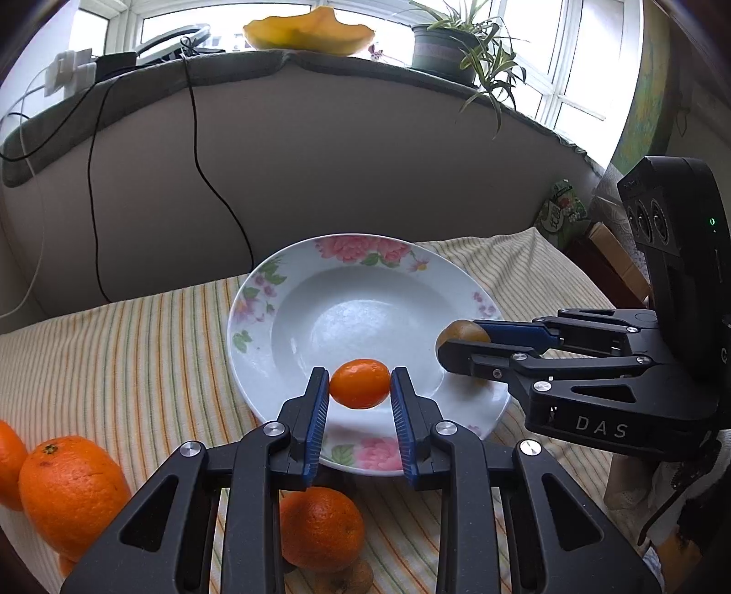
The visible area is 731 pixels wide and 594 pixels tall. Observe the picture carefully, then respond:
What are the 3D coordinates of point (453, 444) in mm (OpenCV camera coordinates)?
(27, 40, 69)

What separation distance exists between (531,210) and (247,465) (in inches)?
32.90

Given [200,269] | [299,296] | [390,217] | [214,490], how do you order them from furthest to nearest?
[390,217], [200,269], [299,296], [214,490]

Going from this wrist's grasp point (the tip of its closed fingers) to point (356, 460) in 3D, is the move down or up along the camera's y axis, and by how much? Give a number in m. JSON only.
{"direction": "down", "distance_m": 0.032}

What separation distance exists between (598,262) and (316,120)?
0.76 m

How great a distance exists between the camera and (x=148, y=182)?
245 millimetres

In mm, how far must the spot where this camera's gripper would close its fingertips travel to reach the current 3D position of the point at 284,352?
51

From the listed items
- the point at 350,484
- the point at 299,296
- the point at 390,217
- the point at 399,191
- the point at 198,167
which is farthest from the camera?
the point at 390,217

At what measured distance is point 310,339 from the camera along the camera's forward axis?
0.18 metres

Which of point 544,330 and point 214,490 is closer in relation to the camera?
point 214,490

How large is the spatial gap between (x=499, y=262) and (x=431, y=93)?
27.5 cm

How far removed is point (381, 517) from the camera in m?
0.11

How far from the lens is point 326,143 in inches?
12.92

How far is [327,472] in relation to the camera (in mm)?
125

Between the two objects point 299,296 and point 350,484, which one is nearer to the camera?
point 350,484

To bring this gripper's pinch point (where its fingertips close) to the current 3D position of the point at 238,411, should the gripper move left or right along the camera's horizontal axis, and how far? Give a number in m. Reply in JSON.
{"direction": "left", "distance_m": 0.069}

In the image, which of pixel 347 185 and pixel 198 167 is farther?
pixel 347 185

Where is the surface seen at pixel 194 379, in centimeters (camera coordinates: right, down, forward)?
(-10.2, 4.6, 14.7)

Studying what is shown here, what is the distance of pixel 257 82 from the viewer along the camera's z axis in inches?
9.08

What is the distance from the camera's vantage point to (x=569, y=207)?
0.57 m

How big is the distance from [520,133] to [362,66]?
0.38 m

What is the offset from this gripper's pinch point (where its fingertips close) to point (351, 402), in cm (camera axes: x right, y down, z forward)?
(-0.4, 0.8, -1.3)

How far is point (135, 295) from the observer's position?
0.33 metres

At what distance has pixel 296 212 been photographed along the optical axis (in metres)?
0.39

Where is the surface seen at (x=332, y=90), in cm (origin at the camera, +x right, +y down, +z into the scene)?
(-3.5, -26.6, 27.5)

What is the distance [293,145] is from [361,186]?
12.9 cm

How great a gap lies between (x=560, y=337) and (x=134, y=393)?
0.26 metres
